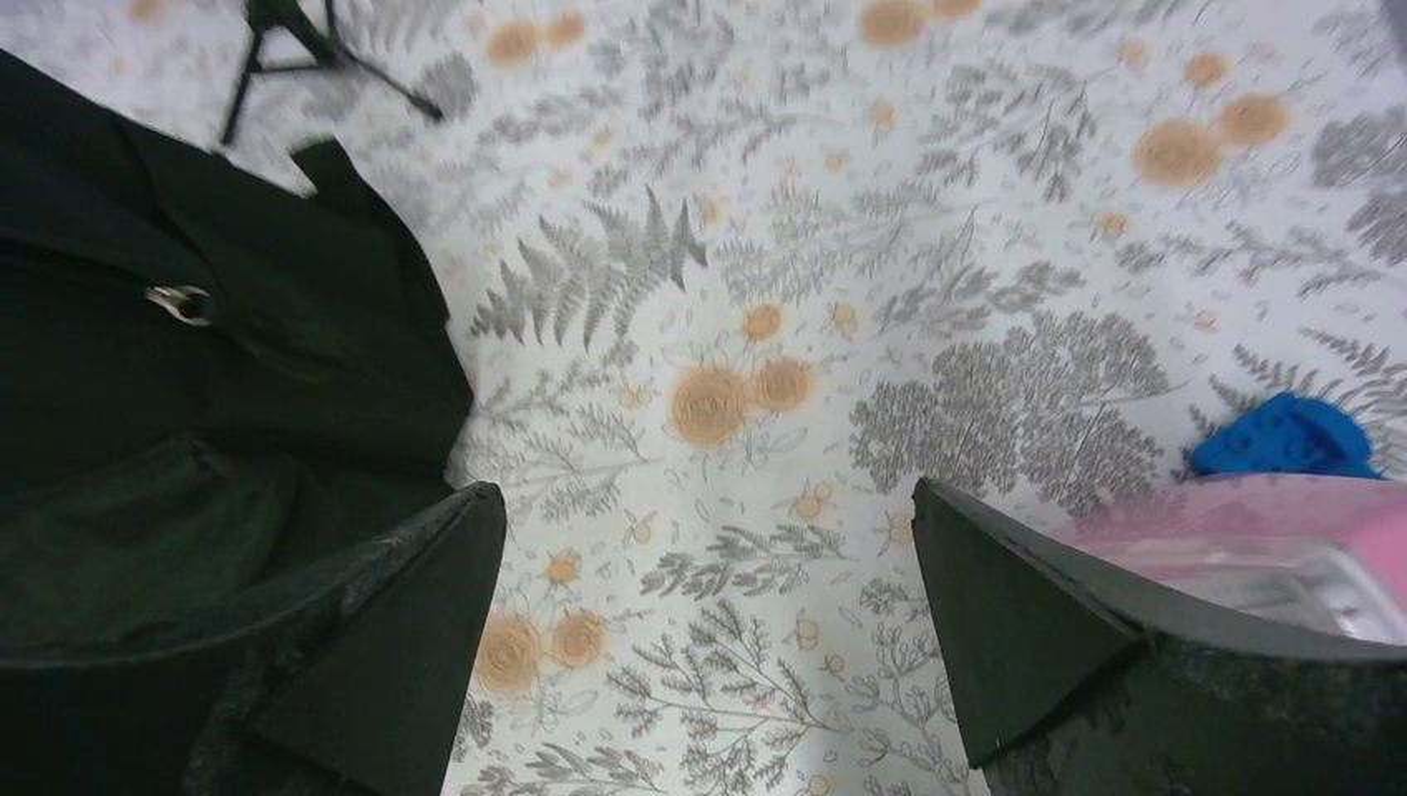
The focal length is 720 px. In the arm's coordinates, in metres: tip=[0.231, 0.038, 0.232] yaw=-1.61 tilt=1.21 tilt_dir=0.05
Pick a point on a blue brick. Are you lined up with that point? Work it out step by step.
Blue brick: at (1286, 438)
Going straight down, the gripper lands at: (821, 584)
Offset right in the image: about 0.206 m
Offset up in the image: about 0.054 m
Image right, in the arm's axes = (cos(yaw), sin(yaw)) = (cos(-1.61), sin(-1.61)) = (-0.039, -0.999)
Image up, in the arm's axes = (-sin(yaw), cos(yaw)) = (0.999, -0.039)
Move = offset right * image right + offset up * image up = 0.206 * (-0.039, -0.999) + 0.054 * (0.999, -0.039) = (0.046, -0.208) m
New position = tip + move = (0.231, 0.038) + (0.046, -0.208) = (0.277, -0.170) m
Distance to move = sqrt(0.046^2 + (-0.208)^2) = 0.213 m
Lined up (within 0.02 m)? 0.213 >= 0.02, so no
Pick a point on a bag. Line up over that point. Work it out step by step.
Bag: at (183, 382)
Going straight down, the gripper lands at: (821, 584)
Offset right in the image: about -0.242 m
Offset up in the image: about 0.074 m
Image right, in the arm's axes = (cos(yaw), sin(yaw)) = (cos(-1.61), sin(-1.61)) = (-0.039, -0.999)
Image up, in the arm's axes = (-sin(yaw), cos(yaw)) = (0.999, -0.039)
Move = offset right * image right + offset up * image up = -0.242 * (-0.039, -0.999) + 0.074 * (0.999, -0.039) = (0.083, 0.239) m
New position = tip + move = (0.231, 0.038) + (0.083, 0.239) = (0.314, 0.277) m
Distance to move = sqrt(0.083^2 + 0.239^2) = 0.253 m
Lined up to begin with (within 0.02 m)? 0.253 >= 0.02, so no
